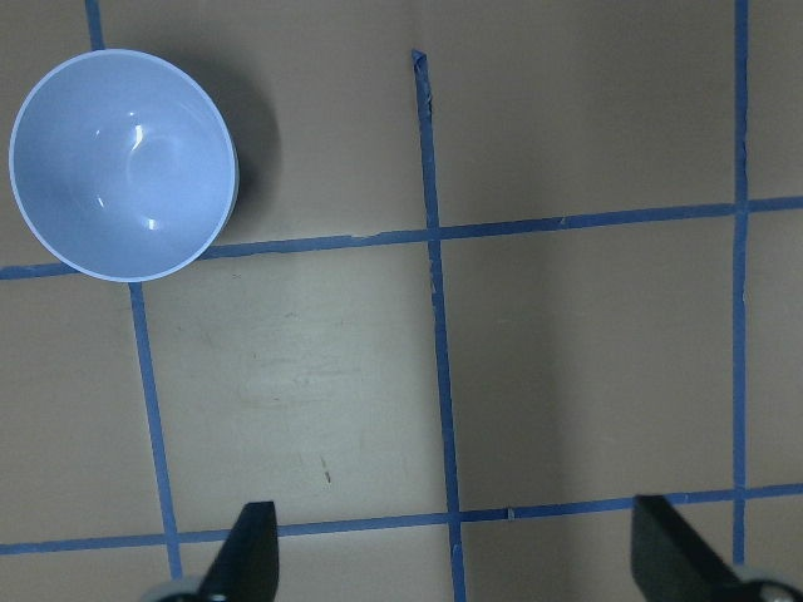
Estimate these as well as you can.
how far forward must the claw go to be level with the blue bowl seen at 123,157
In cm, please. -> 29.4
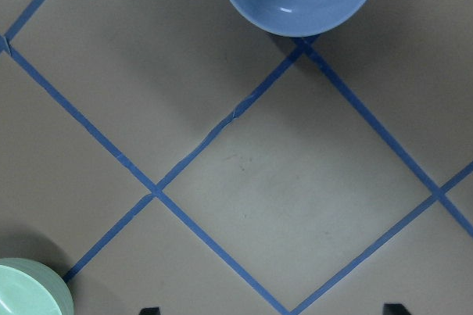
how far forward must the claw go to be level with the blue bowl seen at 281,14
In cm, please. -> 24.0
